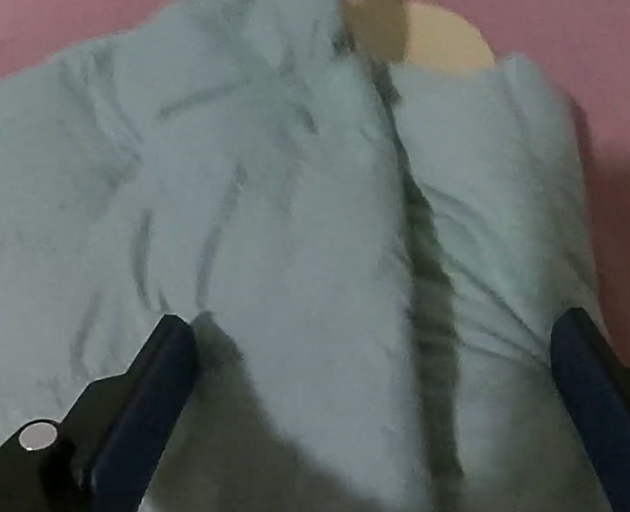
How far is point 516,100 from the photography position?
0.475ft

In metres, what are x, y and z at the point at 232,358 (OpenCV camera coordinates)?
(-0.020, 0.025, 0.134)

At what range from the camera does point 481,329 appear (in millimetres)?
121

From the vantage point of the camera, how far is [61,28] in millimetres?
327

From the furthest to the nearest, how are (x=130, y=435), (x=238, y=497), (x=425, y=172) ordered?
(x=425, y=172)
(x=238, y=497)
(x=130, y=435)

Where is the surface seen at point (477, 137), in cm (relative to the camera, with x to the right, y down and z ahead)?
(4.3, -3.1, 14.1)

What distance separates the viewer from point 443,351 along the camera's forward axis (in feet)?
0.398

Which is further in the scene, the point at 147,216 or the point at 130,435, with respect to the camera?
the point at 147,216

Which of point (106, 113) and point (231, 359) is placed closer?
point (231, 359)

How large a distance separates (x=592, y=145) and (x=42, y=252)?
0.614 feet

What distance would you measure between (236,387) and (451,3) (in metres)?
0.186

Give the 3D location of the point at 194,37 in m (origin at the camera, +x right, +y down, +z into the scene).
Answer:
(-0.044, -0.076, 0.182)

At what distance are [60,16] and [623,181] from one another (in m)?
0.364

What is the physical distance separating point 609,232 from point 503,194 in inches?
1.67

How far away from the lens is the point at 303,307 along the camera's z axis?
0.133 metres

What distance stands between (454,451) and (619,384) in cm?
3.9

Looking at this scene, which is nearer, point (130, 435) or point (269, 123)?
point (130, 435)

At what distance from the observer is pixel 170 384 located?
0.112 m

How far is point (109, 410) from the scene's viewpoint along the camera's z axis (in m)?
0.092

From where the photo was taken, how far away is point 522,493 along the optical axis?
10.2cm

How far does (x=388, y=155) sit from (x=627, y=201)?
0.249 ft

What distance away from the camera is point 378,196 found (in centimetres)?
13.9

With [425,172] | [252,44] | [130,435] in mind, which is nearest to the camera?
[130,435]
